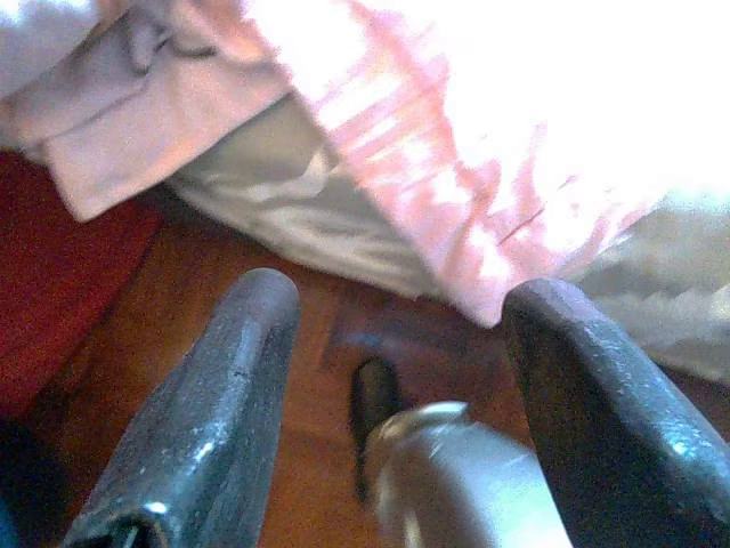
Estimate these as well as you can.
**Give the range difference of the wooden floor at pixel (317, 394) relative to the spot at pixel (303, 144).**
Approx. 385 millimeters

**Estimate how far from the lens the spot at pixel (537, 412) is.**
Approx. 88 millimeters

**What's nearer the camera in this picture, the spot at pixel (70, 298) or the spot at pixel (161, 304)?**
The spot at pixel (70, 298)

**When you look at this photo, can you tell me which of the two, the spot at pixel (564, 430) or the spot at pixel (573, 59), is positioned farther away from the camera that took it?**
The spot at pixel (573, 59)

**What distance separates the wooden floor at pixel (317, 394) from the spot at pixel (303, 144)?**
Approx. 457 millimeters

**What depth does the camera see the spot at pixel (396, 268) at?**
Approx. 379 millimeters

**What distance separates the spot at pixel (161, 304) from the spot at pixel (70, 298)?**
Approx. 132 millimeters

